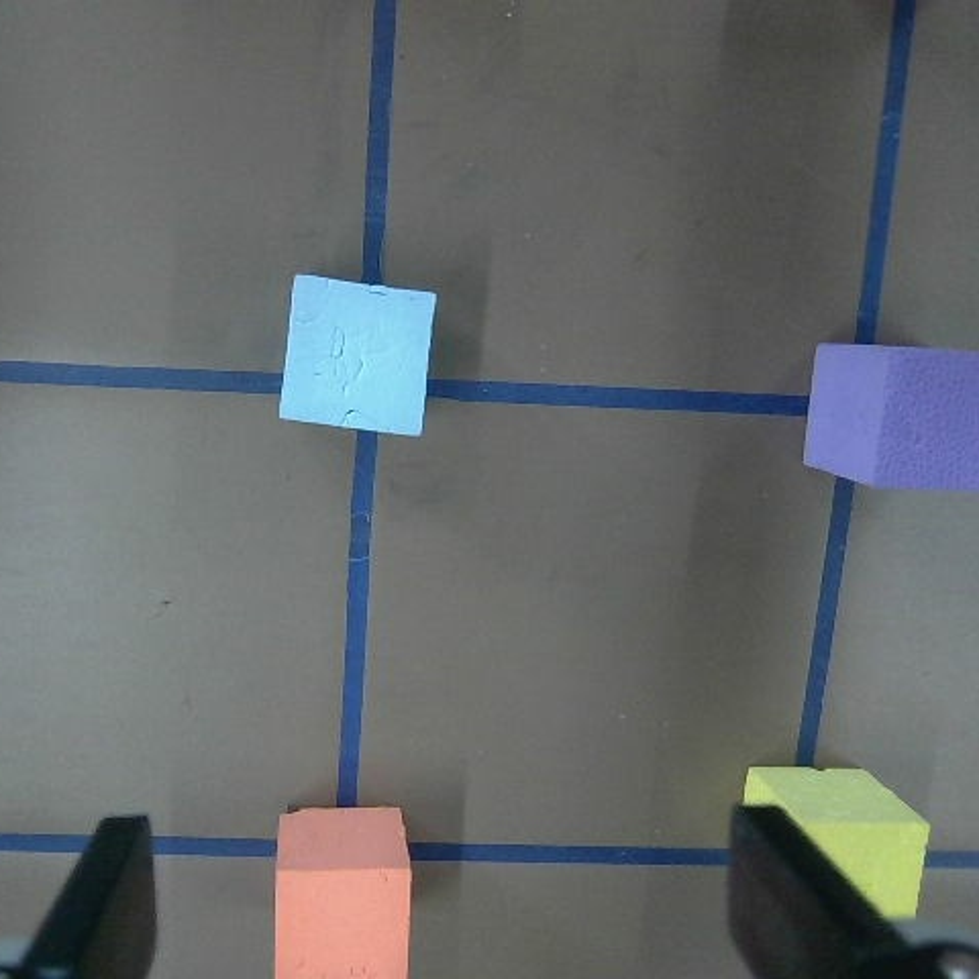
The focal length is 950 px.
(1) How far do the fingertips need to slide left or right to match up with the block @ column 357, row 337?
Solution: left by 1.6 centimetres
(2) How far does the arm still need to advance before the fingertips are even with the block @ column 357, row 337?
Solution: 24.1 centimetres
